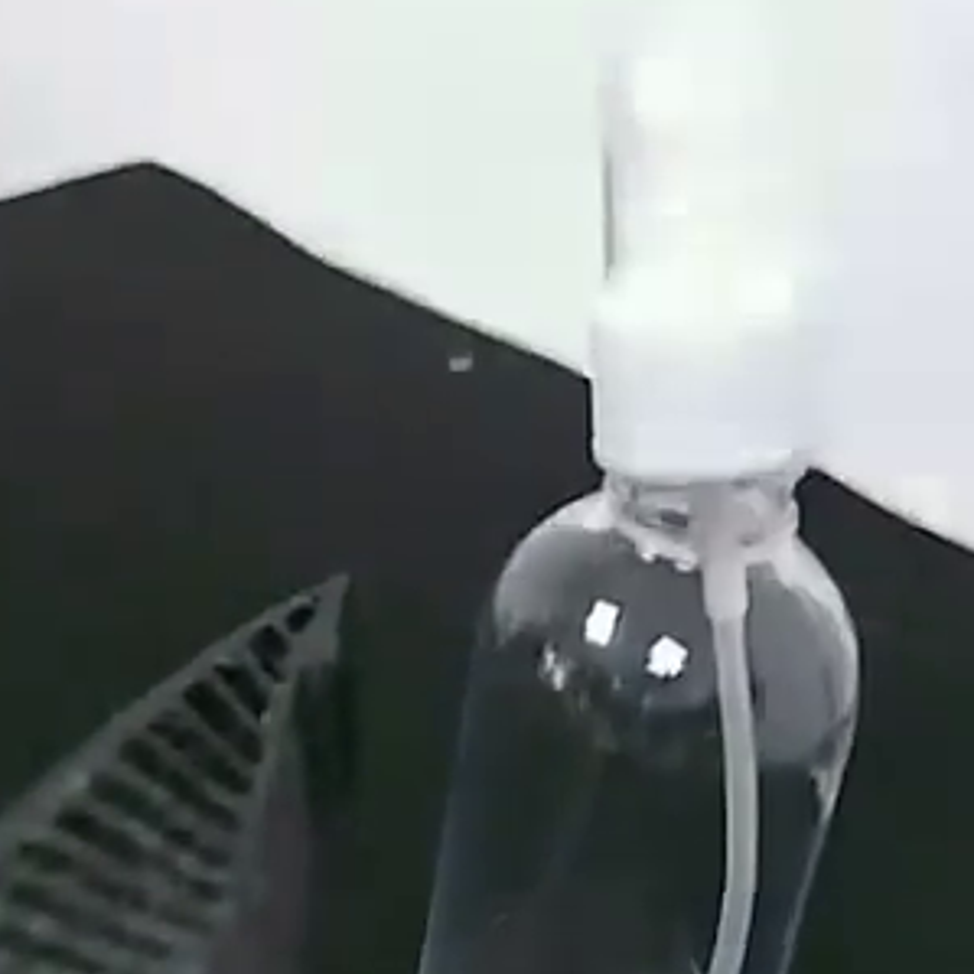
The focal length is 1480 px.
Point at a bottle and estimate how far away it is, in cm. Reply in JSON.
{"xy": [656, 721], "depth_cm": 15.1}
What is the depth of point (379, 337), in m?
0.429
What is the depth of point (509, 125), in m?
0.462
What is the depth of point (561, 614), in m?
0.155
